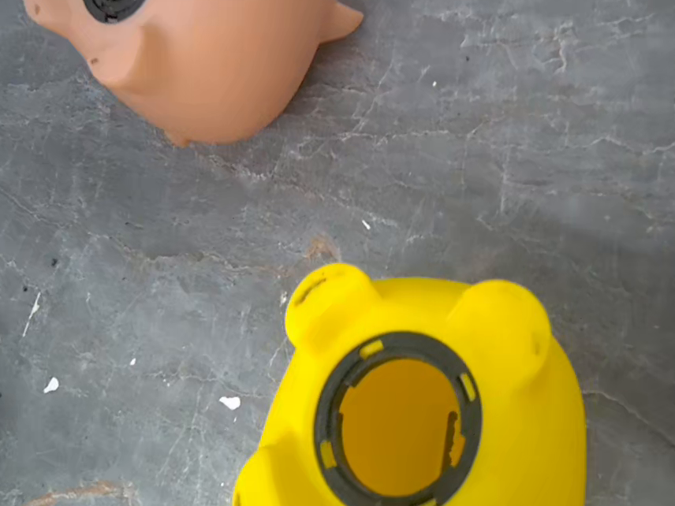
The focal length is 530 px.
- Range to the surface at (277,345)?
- That's 25.8 cm.
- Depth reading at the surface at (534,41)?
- Maybe 24.4 cm.
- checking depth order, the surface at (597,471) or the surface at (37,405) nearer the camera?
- The surface at (597,471) sits closer.
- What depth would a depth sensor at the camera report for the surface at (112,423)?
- 28.5 cm.
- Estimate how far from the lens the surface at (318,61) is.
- About 28.9 cm.
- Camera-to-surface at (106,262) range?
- That's 31.3 cm.
